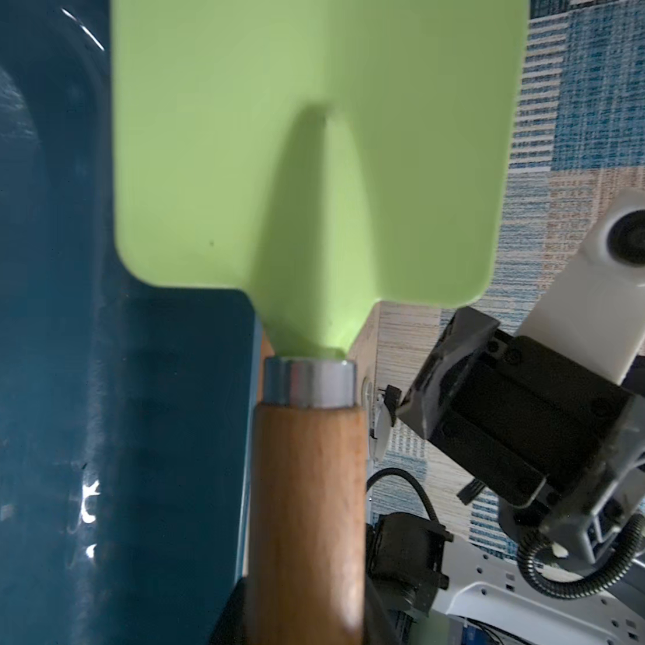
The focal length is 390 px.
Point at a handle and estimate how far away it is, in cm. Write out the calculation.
Position in the image: (304, 623)
Edges: (249, 528), (364, 530)
Size in pixels = √((364 − 249)² + (530 − 528)²) = 115 px
Physical size ≈ 2.0 cm
Depth = focal length × physical size ÷ size in pixels = 390 × 2.0 ÷ 115 = 6.8 cm
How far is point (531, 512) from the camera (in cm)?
18.8
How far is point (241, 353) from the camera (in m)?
0.17
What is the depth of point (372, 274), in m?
0.07
